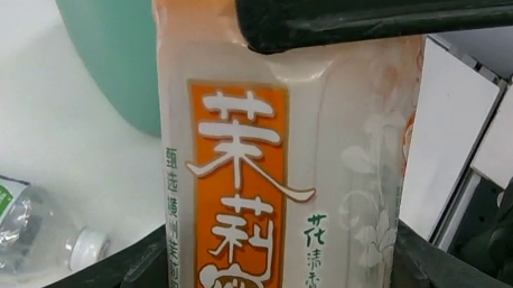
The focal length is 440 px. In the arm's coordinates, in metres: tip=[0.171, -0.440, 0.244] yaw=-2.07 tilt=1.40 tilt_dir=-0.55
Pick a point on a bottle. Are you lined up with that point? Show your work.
Bottle: pixel (8, 233)
Spot straight below the gripper: (287, 217)
Offset right in the image ≈ -0.145 m
Offset up in the image ≈ 0.042 m, after correcting for the viewing angle (in raw pixels, the point is below the landing spot)
Image right, in the arm's axes = (cos(yaw), sin(yaw)) = (cos(-2.07), sin(-2.07)) = (-0.479, -0.878)
Image up, in the arm's axes = (-sin(yaw), cos(yaw)) = (0.878, -0.479)
Move = offset right * image right + offset up * image up = -0.145 * (-0.479, -0.878) + 0.042 * (0.878, -0.479) = (0.106, 0.107) m
Goal = tip + move = (0.171, -0.440) + (0.106, 0.107) = (0.277, -0.333) m
Distance to move = sqrt(0.106^2 + 0.107^2) = 0.151 m
Lined up (within 0.02 m)? 0.151 >= 0.02, so no
